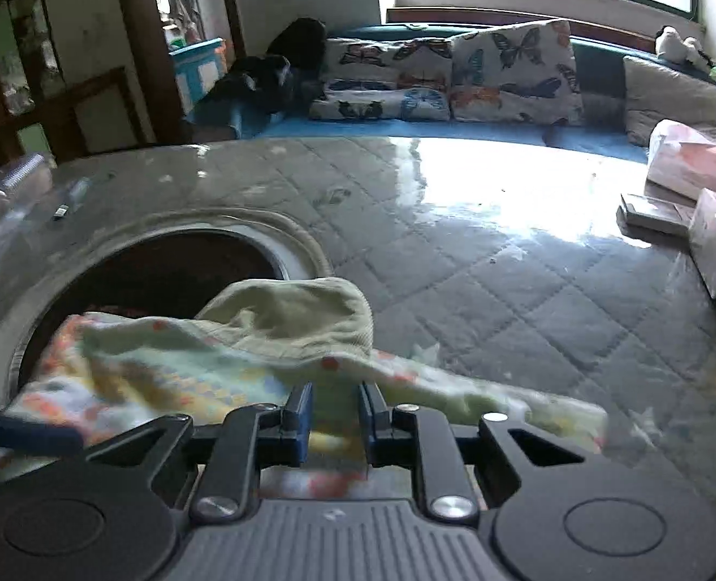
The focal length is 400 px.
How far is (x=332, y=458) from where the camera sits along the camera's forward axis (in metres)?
0.13

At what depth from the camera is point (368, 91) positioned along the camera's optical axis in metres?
1.57

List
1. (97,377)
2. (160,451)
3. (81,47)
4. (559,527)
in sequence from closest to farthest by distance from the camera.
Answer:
(559,527), (160,451), (97,377), (81,47)

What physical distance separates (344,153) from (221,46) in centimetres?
362.2

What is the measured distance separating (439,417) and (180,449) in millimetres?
61

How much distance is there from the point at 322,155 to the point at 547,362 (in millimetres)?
347

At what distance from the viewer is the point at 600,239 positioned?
0.28 meters

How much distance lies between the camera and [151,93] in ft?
7.26

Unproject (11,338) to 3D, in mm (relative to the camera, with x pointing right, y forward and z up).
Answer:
(-306, 256, -43)

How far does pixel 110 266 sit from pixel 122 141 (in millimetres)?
2758

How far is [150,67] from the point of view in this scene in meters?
2.10

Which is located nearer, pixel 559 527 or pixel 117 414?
pixel 559 527

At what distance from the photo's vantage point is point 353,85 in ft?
5.33

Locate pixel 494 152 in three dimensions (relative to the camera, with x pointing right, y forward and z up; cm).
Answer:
(15.7, 42.1, 15.7)

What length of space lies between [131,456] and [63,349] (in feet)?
0.67

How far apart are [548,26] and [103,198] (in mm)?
1767

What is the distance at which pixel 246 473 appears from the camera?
0.06 metres

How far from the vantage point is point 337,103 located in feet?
5.10

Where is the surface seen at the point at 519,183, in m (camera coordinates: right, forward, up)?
(0.158, 0.359, 0.103)

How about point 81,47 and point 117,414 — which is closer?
point 117,414

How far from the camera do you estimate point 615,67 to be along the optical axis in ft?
4.40

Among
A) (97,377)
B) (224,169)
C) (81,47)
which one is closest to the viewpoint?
(97,377)

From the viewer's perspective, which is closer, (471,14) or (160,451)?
(160,451)
